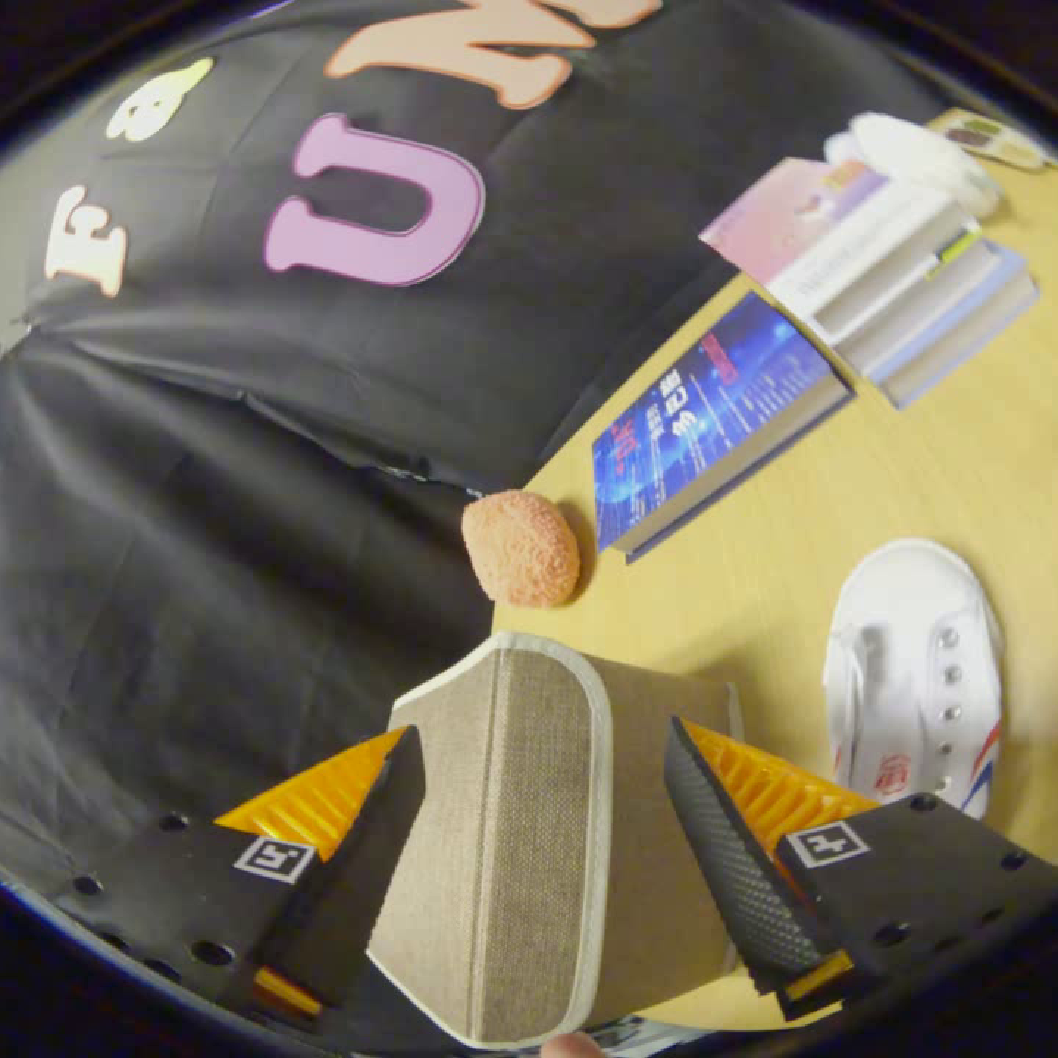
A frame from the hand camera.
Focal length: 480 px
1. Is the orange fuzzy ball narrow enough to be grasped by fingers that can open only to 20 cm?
yes
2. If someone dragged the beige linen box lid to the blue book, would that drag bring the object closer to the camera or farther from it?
farther
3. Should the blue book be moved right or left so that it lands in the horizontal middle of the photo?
left
